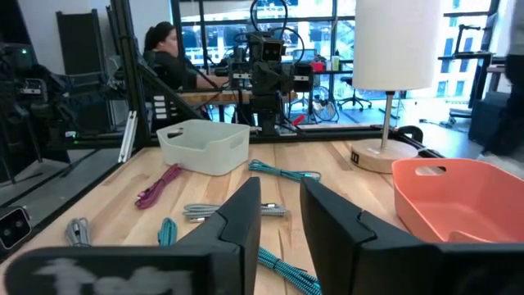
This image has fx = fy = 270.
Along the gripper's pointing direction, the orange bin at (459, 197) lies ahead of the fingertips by two hundred sixty millimetres.
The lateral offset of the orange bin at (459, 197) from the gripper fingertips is two hundred ninety-eight millimetres right.
